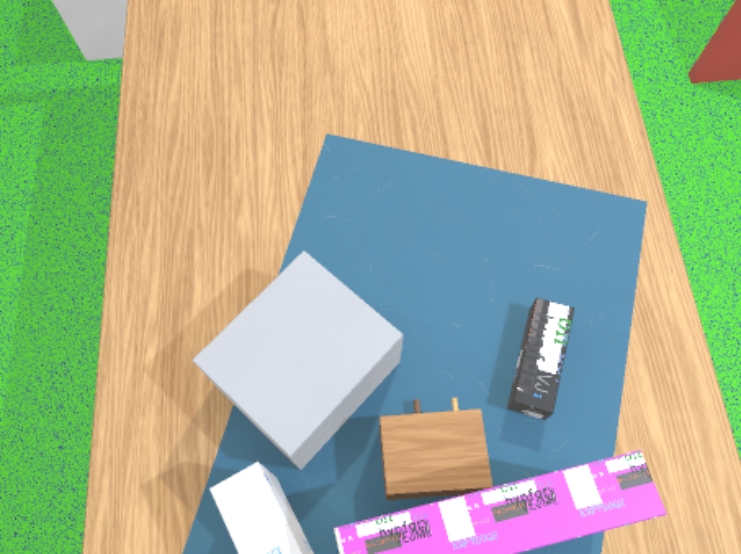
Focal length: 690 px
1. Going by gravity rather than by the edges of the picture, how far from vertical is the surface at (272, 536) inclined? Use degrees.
Approx. 90 degrees.
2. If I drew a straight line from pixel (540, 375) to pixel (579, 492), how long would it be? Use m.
Approx. 0.167 m.
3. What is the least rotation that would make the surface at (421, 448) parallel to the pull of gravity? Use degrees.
Approx. 90 degrees.
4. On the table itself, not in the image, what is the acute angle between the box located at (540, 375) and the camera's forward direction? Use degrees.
Approx. 17 degrees.
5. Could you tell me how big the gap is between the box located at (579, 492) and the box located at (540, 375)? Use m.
Approx. 0.051 m.
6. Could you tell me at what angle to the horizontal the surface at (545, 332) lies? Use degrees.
Approx. 0 degrees.
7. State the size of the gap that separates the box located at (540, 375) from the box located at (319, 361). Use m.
Approx. 0.103 m.
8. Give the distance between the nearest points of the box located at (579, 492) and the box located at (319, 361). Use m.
Approx. 0.065 m.
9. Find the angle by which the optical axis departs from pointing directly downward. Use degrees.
Approx. 22 degrees.
